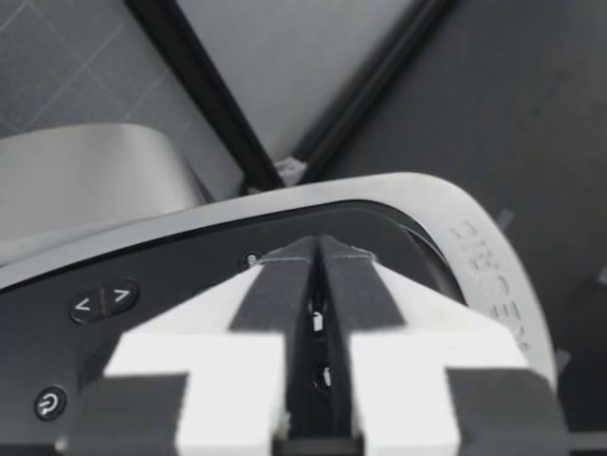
Find the real distance, not the image one, between point (237, 104) and point (577, 254). 26.2 centimeters
How far does point (589, 47) lie from the point of view of this shot? 47.8 centimeters
Report the depth value at point (111, 345). 17.2 centimeters
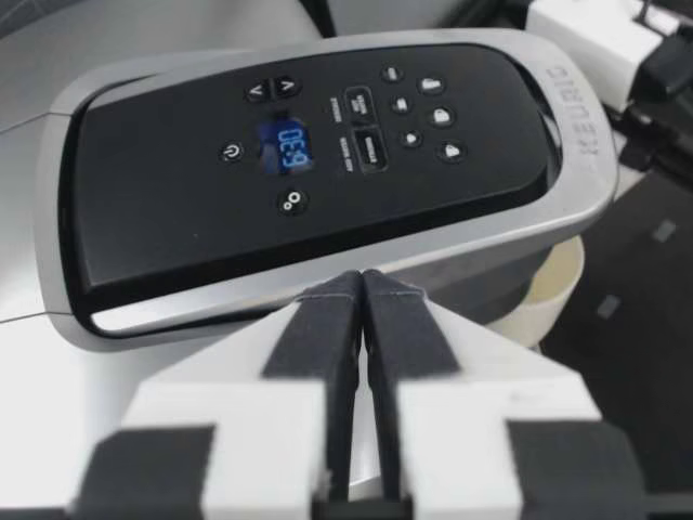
Find the real distance, not the image one, between point (247, 224) and point (473, 38). 11.7 centimeters
How far does point (1, 62) lie from the point of view of this shot? 31.2 centimeters
Report the depth value at point (247, 224). 23.5 centimeters
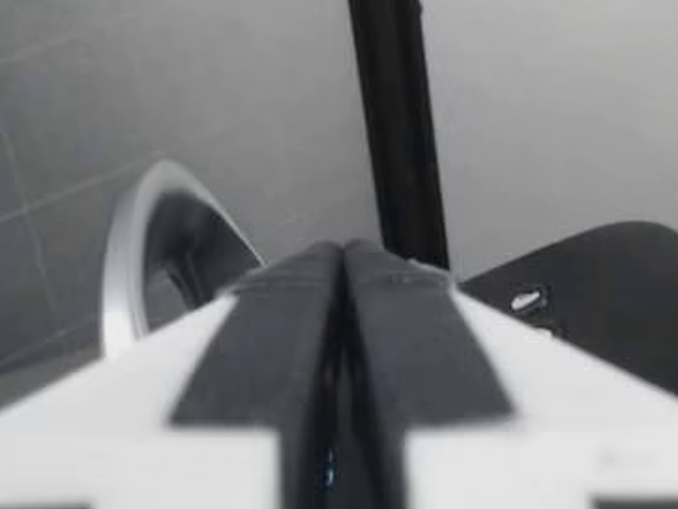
Find the real distance, not the image one, between point (58, 403) and point (530, 494). 2.9 centimeters
How far does point (530, 494) lie from the point of view of this shot? 6.2 centimeters
Report the depth value at point (137, 8). 37.9 centimeters
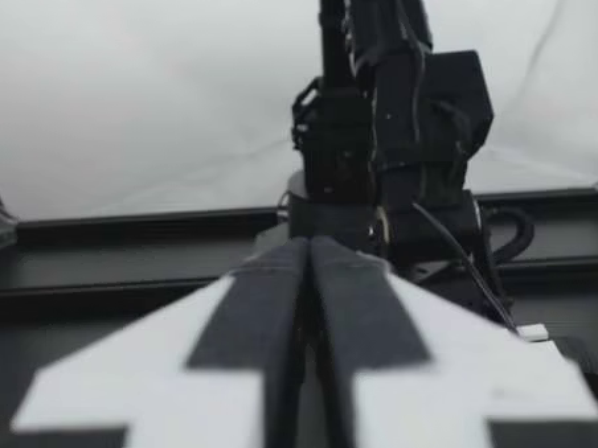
Find the real distance, not the image one, between point (189, 168) and point (62, 142). 13.4 centimeters
How far does point (262, 40) lie from the point of view of this shot? 83.4 centimeters
Report the depth value at point (250, 38). 83.4 centimeters
